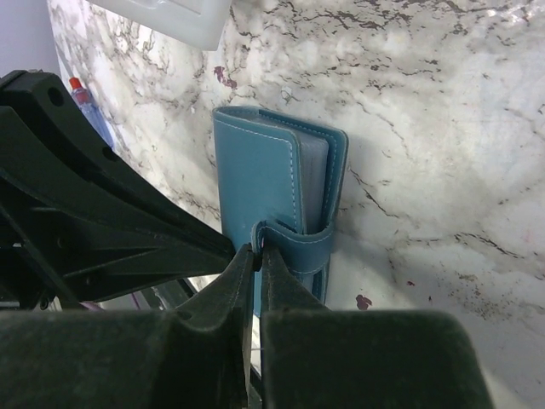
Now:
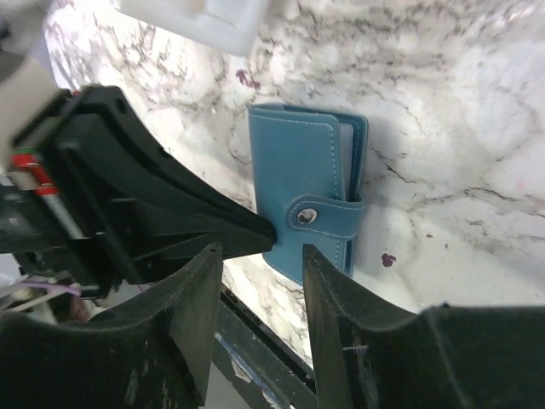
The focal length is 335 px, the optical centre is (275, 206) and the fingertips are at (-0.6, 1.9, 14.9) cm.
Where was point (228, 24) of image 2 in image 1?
[189, 10]
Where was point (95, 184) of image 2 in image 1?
[9, 189]
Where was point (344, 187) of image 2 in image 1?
[304, 215]
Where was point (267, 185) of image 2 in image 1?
[230, 201]
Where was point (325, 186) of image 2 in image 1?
[284, 211]
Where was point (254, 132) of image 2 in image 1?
[217, 139]
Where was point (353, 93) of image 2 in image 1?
[332, 101]
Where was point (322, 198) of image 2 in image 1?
[278, 225]
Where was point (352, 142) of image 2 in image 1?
[326, 161]
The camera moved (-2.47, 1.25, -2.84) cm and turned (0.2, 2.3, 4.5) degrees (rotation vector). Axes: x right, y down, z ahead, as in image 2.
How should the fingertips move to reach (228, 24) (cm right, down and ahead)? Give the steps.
Same point in image 1: (189, 10)
Lens distortion: small
Without the rotation = (189, 10) rotated by (-0.2, -2.3, -4.5) degrees = (159, 17)
Shift in x = 159 − 228 = -69 px
Pixels from centre = 159 − 275 = -116 px
Depth = (focal length × move right − pixels from centre × move ahead) / shift = (335 × (-2.47) − (-116) × (-2.84)) / (-69) = (-827.45 − 329.44) / (-69) = -1156.89 / (-69) = 16.8 cm
Right of the camera ≈ -2.4 cm
Down from the camera ≈ -9.3 cm
Offset = (right, down, depth) − fingertips = (-2.4, -9.3, 16.8) − (-0.6, 1.9, 14.9) = (-1.8, -11.2, 1.9) cm
Between the fingers? no
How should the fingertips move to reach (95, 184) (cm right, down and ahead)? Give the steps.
Same point in image 1: (9, 189)
Lens distortion: small
Without the rotation = (9, 189) rotated by (-0.2, -2.3, -4.5) degrees = (-14, 212)
Shift in x = -14 − 95 = -109 px
Pixels from centre = -14 − 275 = -289 px
Depth = (focal length × move right − pixels from centre × move ahead) / shift = (335 × (-2.47) − (-289) × (-2.84)) / (-109) = (-827.45 − 820.76) / (-109) = -1648.21 / (-109) = 15.1 cm
Right of the camera = (x − centre x) × depth / focal length = (95 − 275) × 15.1 / 335 = -8.1 cm
Down from the camera = (y − centre y) × depth / focal length = (184 − 206) × 15.1 / 335 = -1.0 cm
Offset = (right, down, depth) − fingertips = (-8.1, -1.0, 15.1) − (-0.6, 1.9, 14.9) = (-7.5, -2.9, 0.2) cm
Between the fingers? no
